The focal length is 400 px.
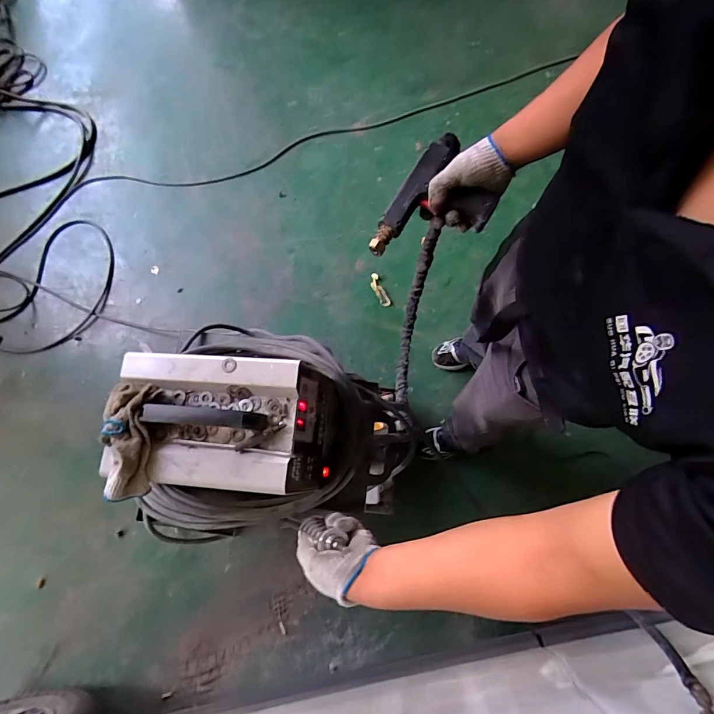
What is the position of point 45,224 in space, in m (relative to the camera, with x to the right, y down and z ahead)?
(-1.342, -0.571, 1.716)

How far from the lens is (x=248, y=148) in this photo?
1736mm

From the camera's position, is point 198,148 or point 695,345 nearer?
point 695,345

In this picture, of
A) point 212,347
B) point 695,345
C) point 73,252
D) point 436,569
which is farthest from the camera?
point 73,252

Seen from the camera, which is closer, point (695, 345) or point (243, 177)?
point (695, 345)

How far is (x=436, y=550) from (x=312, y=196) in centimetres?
157.7

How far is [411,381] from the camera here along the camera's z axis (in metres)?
1.477

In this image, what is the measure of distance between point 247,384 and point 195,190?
1414 millimetres

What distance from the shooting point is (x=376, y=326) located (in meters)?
1.524

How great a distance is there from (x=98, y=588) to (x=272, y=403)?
1.223 metres

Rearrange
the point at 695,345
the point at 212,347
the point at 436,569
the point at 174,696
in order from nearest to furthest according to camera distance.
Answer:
1. the point at 695,345
2. the point at 436,569
3. the point at 212,347
4. the point at 174,696

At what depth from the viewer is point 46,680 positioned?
1294 millimetres

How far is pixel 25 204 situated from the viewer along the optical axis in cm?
173.2

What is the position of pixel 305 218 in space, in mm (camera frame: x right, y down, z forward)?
(-223, -601, 1741)

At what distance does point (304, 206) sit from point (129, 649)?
173.5 centimetres

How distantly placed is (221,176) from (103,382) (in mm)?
992

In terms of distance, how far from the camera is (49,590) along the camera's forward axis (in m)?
1.367

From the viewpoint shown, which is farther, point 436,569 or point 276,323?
point 276,323

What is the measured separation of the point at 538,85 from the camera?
172.4 cm

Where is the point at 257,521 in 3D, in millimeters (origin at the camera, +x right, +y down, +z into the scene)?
(-187, 308, 745)

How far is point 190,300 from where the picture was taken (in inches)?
63.37

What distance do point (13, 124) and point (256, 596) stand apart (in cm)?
237.4

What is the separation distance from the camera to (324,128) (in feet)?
5.666
